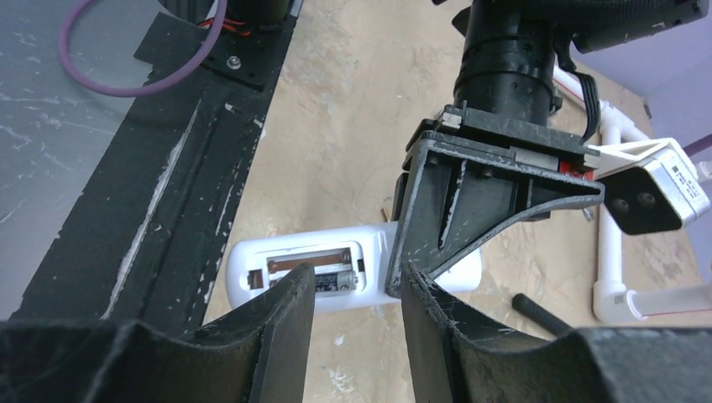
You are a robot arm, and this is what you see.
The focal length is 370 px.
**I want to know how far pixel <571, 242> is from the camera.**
Maybe 48 cm.

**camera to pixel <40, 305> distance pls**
Its depth is about 23 cm.

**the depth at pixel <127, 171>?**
The camera is 29 cm from pixel <127, 171>.

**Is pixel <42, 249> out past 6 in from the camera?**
Yep.

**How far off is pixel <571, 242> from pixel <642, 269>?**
Straight line: 14 cm.

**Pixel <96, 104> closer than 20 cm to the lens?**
Nope.

